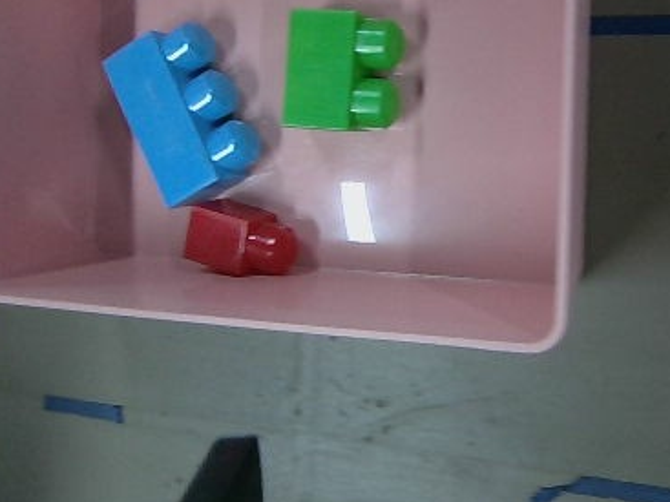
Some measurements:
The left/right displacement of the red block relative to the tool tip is 13 cm left.
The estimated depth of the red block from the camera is 46 cm.
